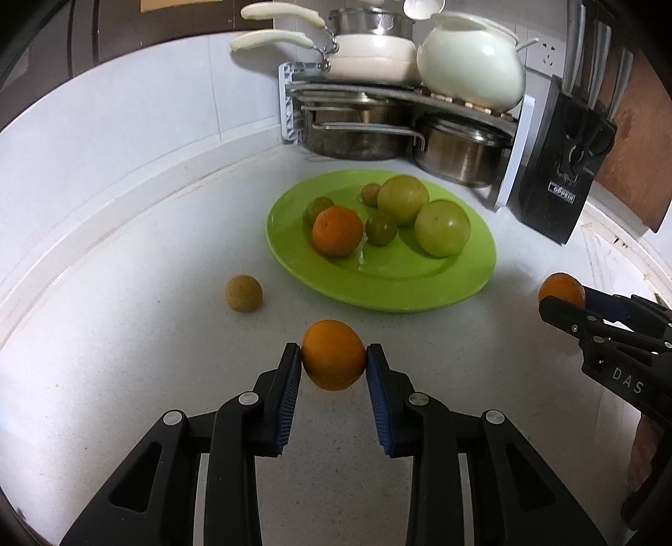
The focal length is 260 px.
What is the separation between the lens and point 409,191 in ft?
0.719

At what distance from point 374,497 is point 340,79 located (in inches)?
18.95

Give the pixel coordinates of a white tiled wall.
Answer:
[126,126]

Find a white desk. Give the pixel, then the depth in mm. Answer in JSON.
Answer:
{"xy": [126, 378], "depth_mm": 138}

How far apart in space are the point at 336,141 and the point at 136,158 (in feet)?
1.022

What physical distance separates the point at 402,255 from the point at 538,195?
0.232 meters

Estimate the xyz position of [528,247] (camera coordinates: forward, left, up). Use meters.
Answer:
(0.247, -0.239, 0.046)

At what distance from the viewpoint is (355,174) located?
304mm

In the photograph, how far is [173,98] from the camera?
25.1 cm

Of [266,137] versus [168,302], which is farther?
[266,137]

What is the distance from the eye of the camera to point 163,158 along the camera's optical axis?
0.296 metres

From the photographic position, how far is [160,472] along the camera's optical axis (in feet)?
0.131

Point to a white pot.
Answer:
(471, 72)

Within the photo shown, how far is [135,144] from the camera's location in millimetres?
246

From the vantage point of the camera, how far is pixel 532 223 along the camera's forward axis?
27.1 cm

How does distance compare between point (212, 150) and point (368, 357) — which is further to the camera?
point (212, 150)

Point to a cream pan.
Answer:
(370, 57)

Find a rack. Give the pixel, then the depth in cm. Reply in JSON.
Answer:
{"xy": [285, 105], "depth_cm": 37.7}

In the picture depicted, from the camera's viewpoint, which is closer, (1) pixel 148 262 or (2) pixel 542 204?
(1) pixel 148 262

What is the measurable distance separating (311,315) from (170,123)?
1.179 feet

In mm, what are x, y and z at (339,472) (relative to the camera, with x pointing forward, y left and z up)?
(111, -3, -100)

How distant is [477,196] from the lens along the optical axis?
0.325 meters
